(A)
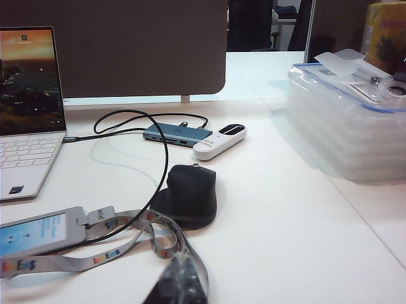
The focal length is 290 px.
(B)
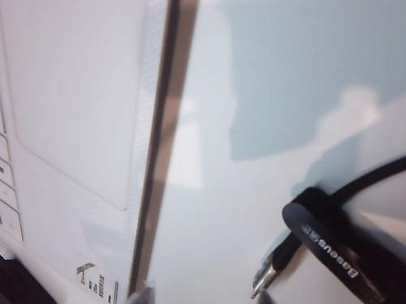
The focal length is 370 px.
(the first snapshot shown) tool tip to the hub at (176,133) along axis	41 centimetres
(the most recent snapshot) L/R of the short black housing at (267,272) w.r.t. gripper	right
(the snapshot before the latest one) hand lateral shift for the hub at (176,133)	6 centimetres left
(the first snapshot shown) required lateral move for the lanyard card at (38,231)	left
